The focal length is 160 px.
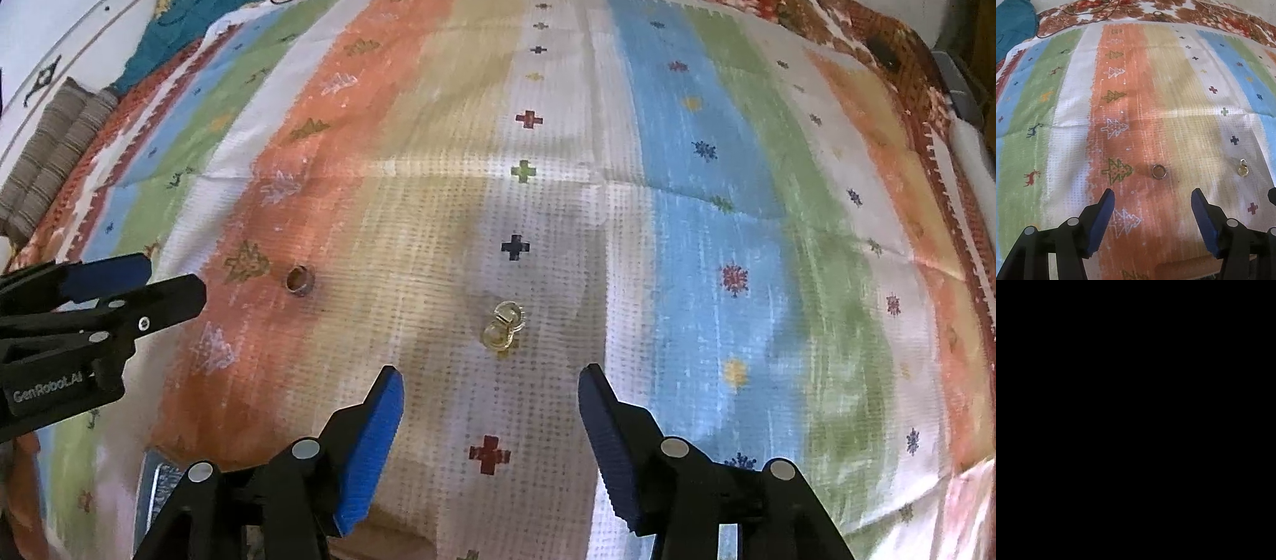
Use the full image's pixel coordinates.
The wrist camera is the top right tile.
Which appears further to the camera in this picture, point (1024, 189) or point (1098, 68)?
point (1098, 68)

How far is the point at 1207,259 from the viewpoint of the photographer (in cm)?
14.1

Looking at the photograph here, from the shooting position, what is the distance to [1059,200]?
0.18m

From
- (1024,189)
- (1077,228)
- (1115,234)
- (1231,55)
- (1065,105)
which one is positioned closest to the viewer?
(1077,228)

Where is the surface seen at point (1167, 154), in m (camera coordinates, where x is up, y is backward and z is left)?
(-0.020, -0.221, -0.045)

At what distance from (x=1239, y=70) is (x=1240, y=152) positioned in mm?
259

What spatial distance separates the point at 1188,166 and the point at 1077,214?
164 mm

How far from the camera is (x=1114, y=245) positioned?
15.9cm

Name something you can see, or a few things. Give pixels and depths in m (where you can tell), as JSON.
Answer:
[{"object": "pink jewelry box", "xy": [1175, 268], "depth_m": 0.133}, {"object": "small metal ring", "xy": [1159, 171]}, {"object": "teal garment", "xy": [1003, 32]}, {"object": "thin black cable", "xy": [1110, 14]}, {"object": "striped cloth", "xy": [1175, 98], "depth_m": 0.265}]

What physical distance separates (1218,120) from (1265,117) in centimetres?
13.2

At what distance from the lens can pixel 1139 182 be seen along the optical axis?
202 millimetres

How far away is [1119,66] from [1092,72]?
0.06m

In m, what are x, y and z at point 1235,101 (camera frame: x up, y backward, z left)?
(0.082, -0.266, -0.196)

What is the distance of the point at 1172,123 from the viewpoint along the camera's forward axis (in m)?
0.24

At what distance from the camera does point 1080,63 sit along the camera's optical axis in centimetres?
31.7

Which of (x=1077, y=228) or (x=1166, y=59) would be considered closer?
(x=1077, y=228)

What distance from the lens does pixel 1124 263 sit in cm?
14.8

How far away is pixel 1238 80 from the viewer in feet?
0.99
